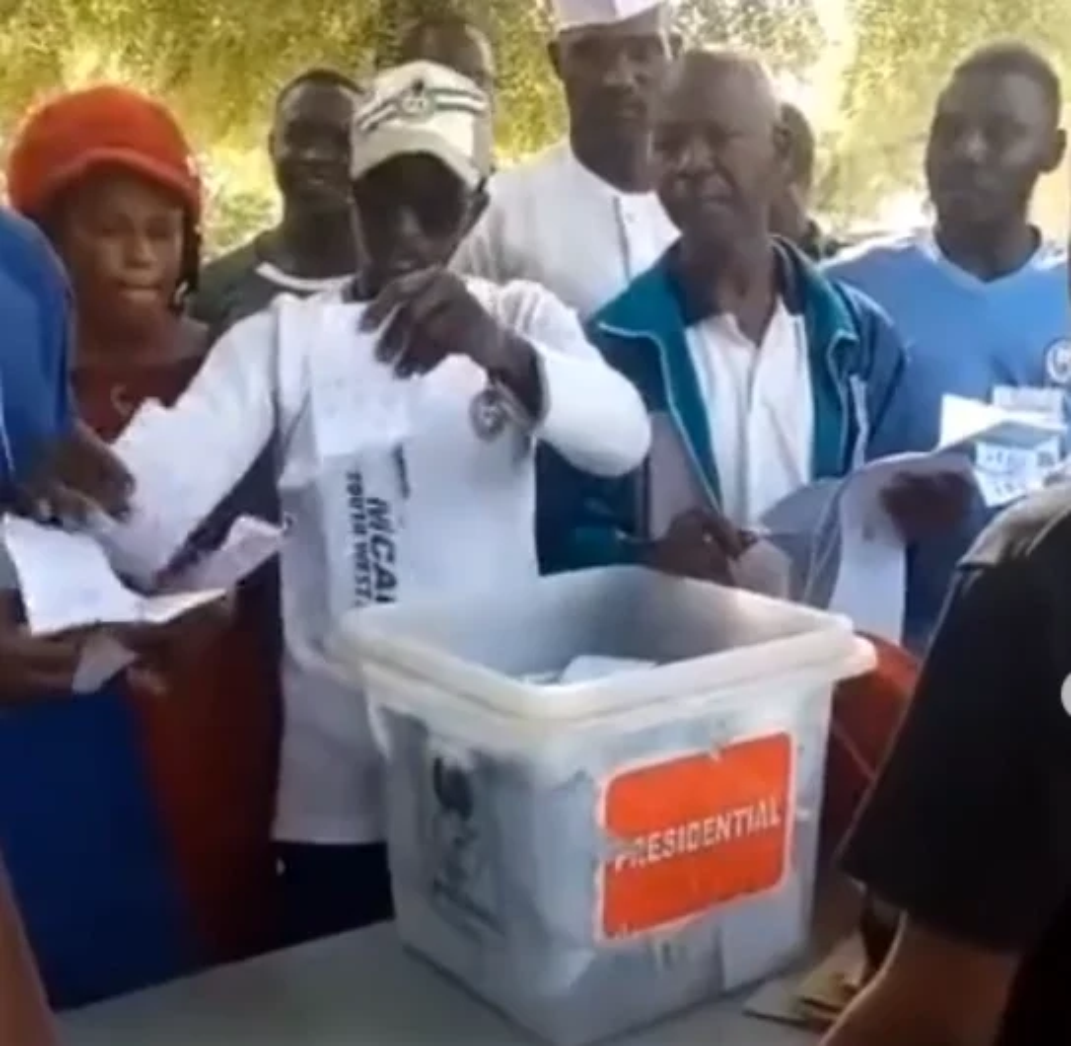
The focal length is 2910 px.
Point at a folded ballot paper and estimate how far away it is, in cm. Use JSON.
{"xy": [862, 527], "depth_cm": 413.2}
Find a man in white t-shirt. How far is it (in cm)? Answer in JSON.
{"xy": [401, 482], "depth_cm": 376.0}
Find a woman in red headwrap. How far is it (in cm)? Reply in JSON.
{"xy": [121, 366], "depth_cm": 356.8}
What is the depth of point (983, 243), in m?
4.15
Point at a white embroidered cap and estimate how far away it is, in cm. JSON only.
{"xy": [425, 121], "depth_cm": 371.3}
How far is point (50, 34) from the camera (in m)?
3.53
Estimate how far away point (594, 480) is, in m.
3.90
